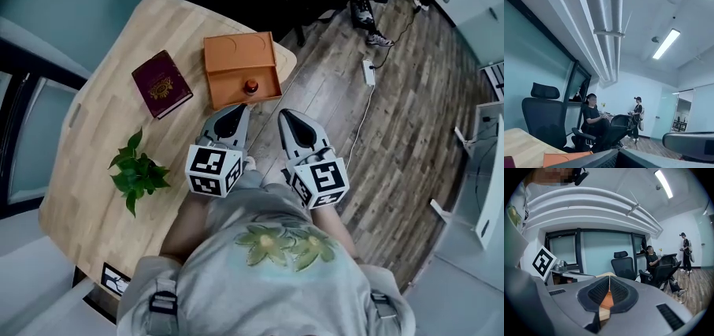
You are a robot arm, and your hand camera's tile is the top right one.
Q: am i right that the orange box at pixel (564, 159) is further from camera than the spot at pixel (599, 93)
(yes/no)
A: No
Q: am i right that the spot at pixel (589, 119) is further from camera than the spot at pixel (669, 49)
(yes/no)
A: No
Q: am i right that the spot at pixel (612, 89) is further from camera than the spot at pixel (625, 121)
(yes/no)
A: Yes
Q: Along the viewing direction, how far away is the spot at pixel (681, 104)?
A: 3.22 m
